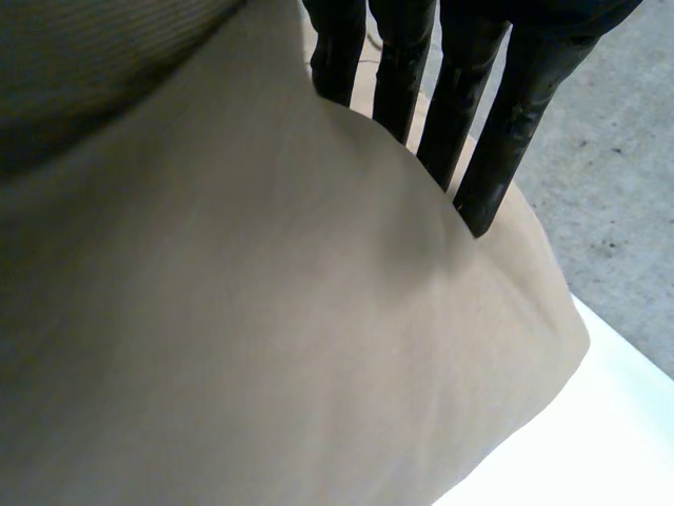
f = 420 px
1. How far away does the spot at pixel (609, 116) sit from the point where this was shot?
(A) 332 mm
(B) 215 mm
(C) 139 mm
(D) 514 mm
D
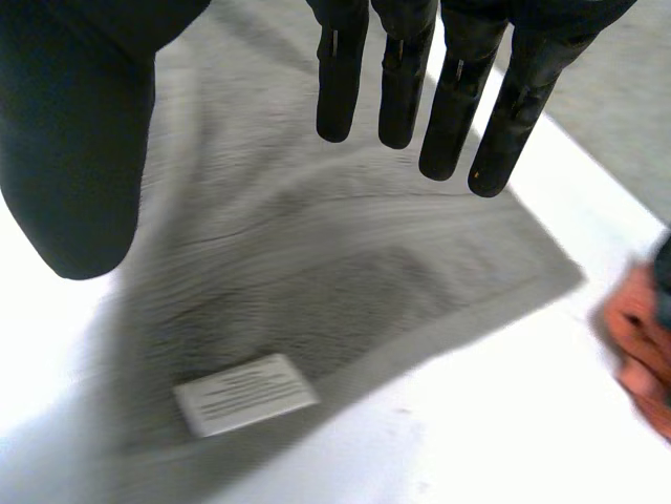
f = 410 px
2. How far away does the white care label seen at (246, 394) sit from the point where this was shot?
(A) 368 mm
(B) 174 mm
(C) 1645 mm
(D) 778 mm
B
